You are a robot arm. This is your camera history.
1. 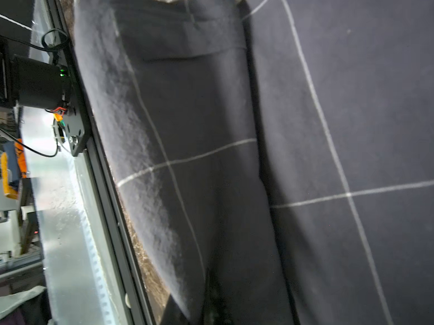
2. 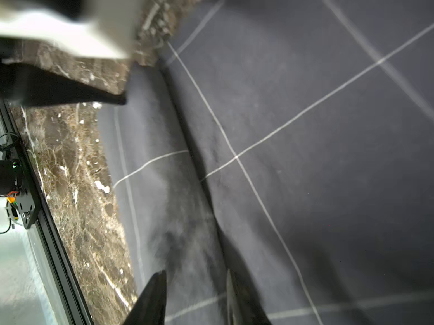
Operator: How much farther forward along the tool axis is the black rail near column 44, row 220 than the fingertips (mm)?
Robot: 205
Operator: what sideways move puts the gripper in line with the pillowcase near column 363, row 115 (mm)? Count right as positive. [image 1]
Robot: 60
